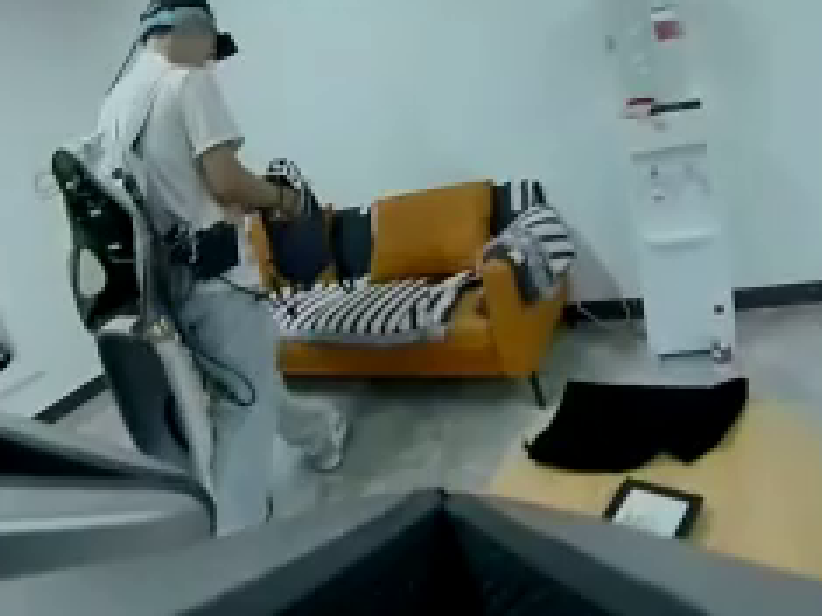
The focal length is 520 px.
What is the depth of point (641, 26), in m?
1.47
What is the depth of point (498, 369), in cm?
159.6
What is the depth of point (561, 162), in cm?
192.7
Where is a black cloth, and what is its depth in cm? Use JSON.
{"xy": [603, 421], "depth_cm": 82.7}
